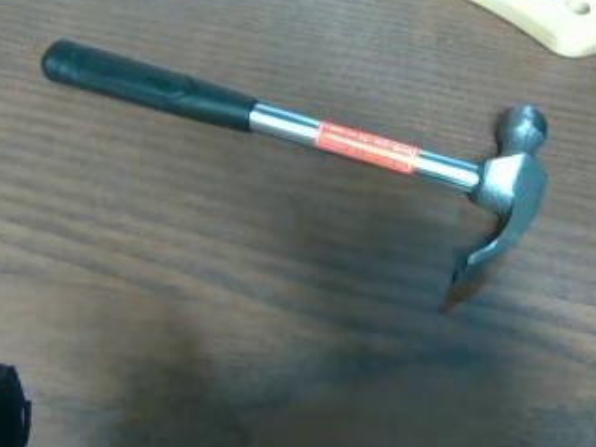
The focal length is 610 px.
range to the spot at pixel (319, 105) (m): 0.22
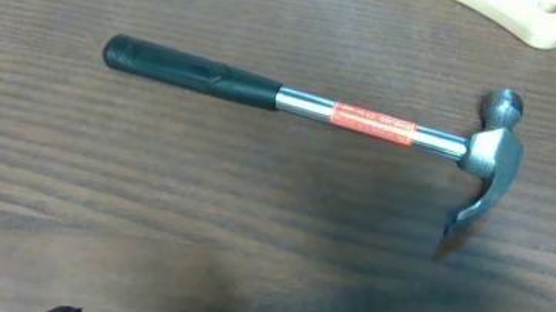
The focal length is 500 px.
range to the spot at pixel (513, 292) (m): 0.17
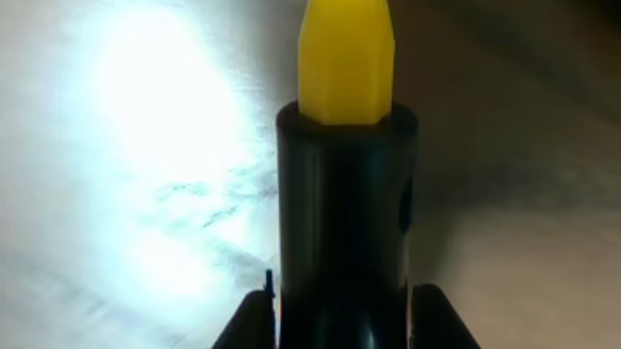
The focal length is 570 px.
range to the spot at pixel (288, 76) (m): 0.10
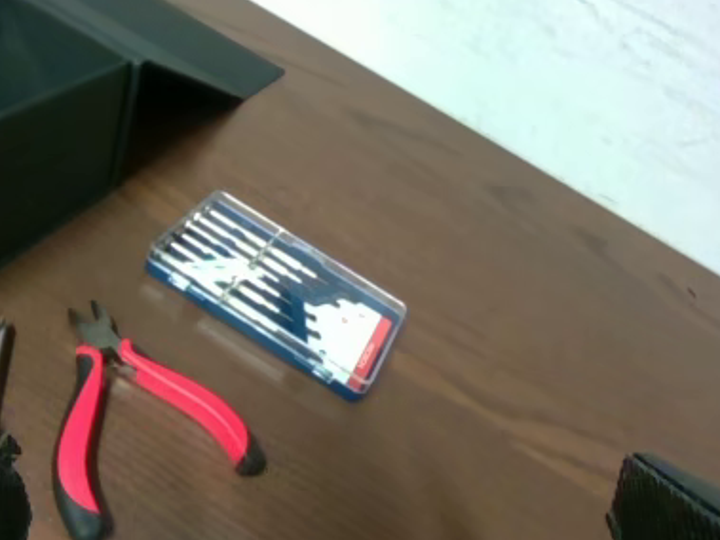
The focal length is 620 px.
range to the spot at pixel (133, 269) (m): 0.30
